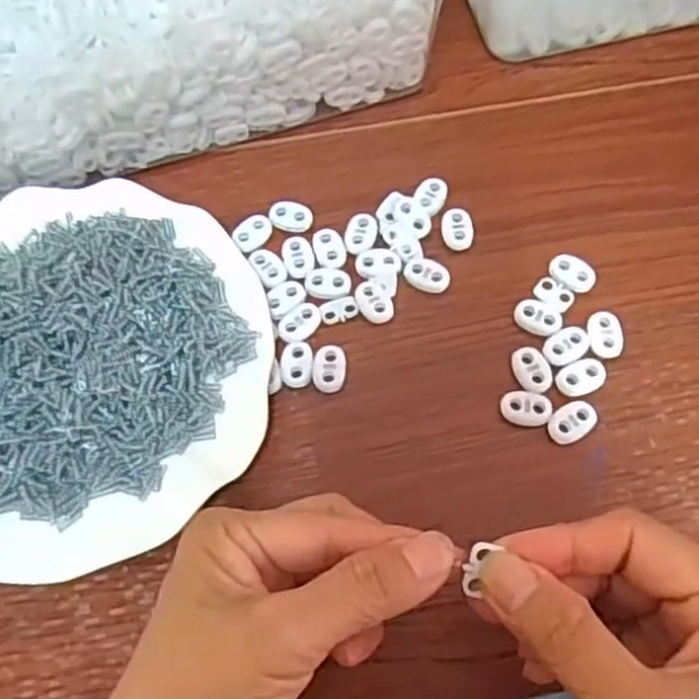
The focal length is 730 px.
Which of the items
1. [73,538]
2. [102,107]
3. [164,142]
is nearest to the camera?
[73,538]

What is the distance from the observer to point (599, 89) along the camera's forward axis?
15.91 inches

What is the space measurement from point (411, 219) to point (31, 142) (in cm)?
18.9

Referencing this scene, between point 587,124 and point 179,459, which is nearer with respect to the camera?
point 179,459

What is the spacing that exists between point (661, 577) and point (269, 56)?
278 mm

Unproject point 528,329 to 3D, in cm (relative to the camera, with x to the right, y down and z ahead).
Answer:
(8.5, -1.0, 34.5)

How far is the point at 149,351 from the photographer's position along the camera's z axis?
33.0 cm

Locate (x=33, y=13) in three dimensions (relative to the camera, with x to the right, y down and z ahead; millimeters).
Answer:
(-172, -183, 394)

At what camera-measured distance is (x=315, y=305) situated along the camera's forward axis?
35.4 centimetres

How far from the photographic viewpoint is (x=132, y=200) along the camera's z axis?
0.36m

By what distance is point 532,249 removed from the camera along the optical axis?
0.37 metres

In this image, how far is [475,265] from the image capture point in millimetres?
362

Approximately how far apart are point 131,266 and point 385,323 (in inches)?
4.86

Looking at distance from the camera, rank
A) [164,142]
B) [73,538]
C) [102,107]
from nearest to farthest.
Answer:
[73,538] → [102,107] → [164,142]

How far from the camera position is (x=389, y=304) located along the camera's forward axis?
353 millimetres

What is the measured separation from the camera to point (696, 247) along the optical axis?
0.36 meters

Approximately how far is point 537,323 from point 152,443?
0.609 feet

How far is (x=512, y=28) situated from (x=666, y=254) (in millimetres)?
155

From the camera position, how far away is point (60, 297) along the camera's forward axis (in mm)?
333

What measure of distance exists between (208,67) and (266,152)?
0.218 feet

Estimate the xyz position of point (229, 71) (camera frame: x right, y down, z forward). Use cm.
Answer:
(-5.7, -13.2, 34.6)

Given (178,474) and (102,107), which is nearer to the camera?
(178,474)
